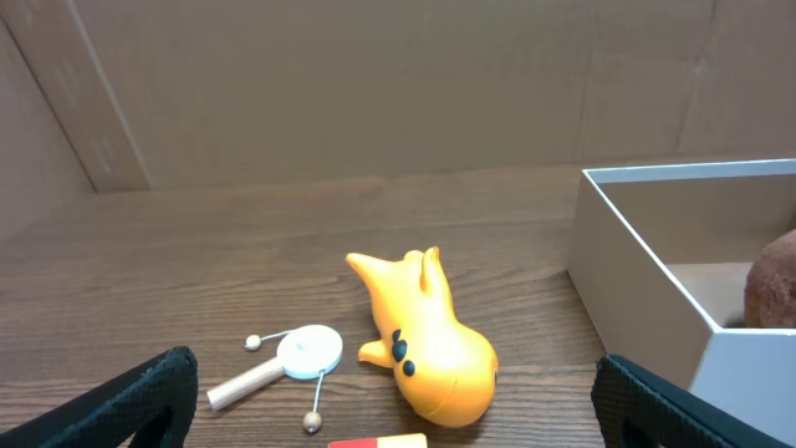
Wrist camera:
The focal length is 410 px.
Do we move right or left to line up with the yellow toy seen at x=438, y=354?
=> Right.
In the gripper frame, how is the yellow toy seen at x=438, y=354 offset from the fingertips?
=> Right 0.9 inches / down 3.9 inches / forward 4.3 inches.
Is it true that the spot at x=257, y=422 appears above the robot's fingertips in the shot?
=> No.
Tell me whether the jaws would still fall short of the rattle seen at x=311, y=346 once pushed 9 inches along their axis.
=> No.
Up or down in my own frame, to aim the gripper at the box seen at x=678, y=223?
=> Down.
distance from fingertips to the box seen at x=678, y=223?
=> ~14.0 inches.
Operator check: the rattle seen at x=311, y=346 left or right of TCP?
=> Left.
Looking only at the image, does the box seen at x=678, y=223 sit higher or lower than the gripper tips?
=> Higher.
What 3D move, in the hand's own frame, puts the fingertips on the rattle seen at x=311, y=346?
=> Left 2.7 inches / down 5.9 inches / forward 6.6 inches.
